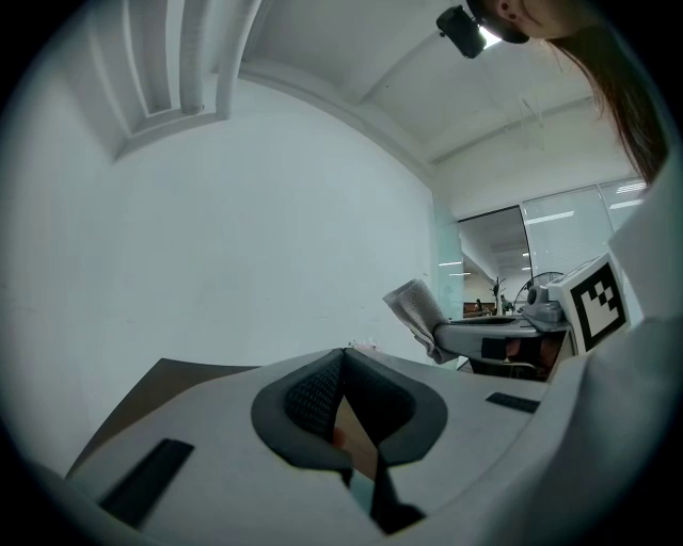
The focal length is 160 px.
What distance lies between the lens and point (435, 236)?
5.917 ft

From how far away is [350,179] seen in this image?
110.5 cm

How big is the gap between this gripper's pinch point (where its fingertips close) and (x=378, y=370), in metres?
0.036

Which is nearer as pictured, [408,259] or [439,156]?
[408,259]

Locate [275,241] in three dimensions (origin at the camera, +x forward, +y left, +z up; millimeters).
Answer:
(768, 345, 156)

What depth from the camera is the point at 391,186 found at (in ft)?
4.578

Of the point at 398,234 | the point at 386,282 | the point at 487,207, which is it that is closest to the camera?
the point at 386,282

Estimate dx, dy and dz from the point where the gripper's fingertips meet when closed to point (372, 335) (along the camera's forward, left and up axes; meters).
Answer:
(0.940, -0.185, -0.376)

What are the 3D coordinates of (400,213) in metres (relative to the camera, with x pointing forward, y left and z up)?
(1.420, -0.526, 0.552)

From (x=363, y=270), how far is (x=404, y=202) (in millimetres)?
945

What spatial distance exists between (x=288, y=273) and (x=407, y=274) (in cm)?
99.9

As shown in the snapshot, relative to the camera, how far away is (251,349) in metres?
0.642

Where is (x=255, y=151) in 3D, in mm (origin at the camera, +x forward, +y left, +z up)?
(727, 508, 691)

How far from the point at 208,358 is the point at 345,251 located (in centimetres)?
91.7

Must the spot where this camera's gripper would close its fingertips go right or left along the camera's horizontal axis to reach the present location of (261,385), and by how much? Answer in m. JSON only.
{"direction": "left", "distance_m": 0.043}

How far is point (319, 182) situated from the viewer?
0.949 meters

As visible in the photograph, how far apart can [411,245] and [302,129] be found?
4.351ft

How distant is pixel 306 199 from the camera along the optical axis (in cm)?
88.8

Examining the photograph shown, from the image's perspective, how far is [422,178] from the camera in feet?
6.479

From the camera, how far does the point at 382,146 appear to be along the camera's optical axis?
155.9 centimetres

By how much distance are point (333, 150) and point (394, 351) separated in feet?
5.257

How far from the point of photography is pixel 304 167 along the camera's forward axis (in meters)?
0.897

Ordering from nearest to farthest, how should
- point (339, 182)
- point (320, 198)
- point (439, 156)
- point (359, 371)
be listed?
point (359, 371) → point (320, 198) → point (339, 182) → point (439, 156)

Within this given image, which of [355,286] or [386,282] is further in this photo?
[386,282]

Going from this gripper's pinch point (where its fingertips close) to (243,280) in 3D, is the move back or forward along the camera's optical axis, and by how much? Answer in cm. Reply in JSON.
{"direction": "forward", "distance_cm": 55.6}

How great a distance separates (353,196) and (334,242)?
1.351ft

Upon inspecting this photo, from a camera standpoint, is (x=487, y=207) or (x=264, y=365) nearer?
(x=264, y=365)
